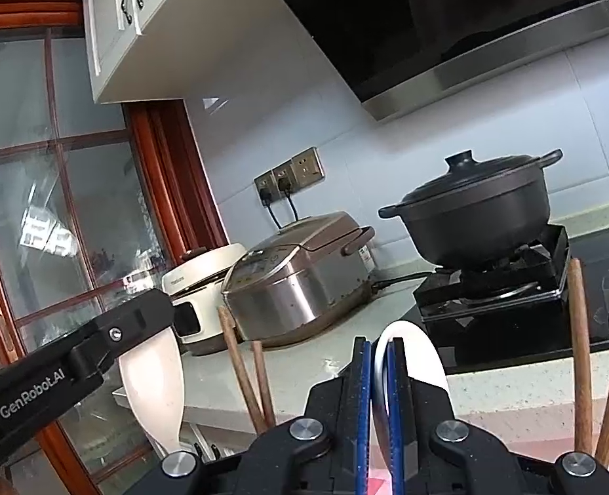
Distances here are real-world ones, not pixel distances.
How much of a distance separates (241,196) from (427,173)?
649 mm

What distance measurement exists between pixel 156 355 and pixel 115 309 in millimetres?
31

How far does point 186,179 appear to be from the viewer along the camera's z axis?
1.403 meters

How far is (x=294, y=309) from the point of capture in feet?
2.511

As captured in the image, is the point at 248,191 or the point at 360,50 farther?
the point at 248,191

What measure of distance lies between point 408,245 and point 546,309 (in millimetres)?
569

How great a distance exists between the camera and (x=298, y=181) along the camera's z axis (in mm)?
1144

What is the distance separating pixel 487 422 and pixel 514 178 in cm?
32.1

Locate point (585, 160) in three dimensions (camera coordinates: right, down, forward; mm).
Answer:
(561, -183, 662)

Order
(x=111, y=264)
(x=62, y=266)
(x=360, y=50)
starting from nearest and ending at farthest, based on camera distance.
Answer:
1. (x=360, y=50)
2. (x=62, y=266)
3. (x=111, y=264)

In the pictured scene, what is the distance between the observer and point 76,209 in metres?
1.186

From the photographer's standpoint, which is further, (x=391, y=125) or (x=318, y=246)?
(x=391, y=125)

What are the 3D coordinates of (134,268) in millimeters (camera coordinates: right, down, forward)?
(-593, 70, 1312)

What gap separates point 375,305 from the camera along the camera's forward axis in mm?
827

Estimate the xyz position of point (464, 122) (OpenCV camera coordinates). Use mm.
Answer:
(345, -279, 813)

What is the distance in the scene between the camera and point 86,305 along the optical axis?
3.792 feet

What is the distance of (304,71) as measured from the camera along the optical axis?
104.3 cm

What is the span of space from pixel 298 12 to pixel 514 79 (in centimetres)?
47.2

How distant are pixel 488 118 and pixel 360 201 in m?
0.392

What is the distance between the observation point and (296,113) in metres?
1.095

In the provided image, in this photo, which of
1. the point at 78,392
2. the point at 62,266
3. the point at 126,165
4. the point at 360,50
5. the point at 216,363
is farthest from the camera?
the point at 126,165

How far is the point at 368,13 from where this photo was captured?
2.235 ft
